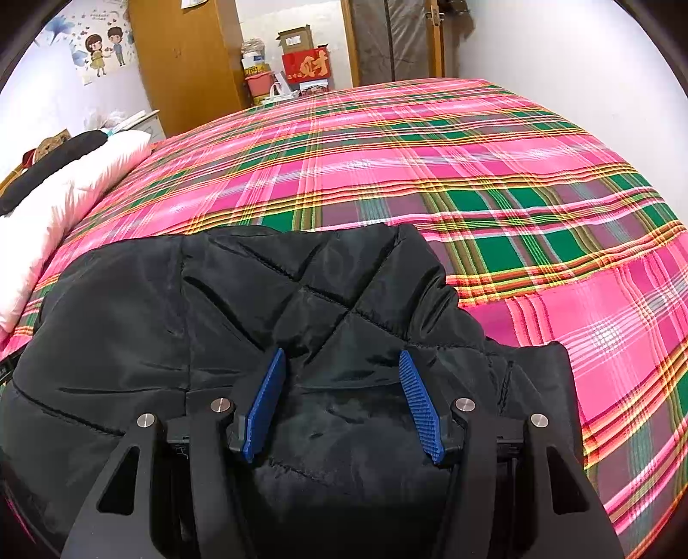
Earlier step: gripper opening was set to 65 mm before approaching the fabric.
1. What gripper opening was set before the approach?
65 mm
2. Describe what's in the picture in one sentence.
Two black grippers with blue pads are at a black quilted garment or cover lying on a pink and green plaid bed, with a wooden cabinet and boxes in the background.
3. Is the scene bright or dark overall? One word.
Bright
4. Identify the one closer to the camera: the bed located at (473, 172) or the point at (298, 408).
point at (298, 408)
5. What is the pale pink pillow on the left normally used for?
It's for resting your head on while sleeping.
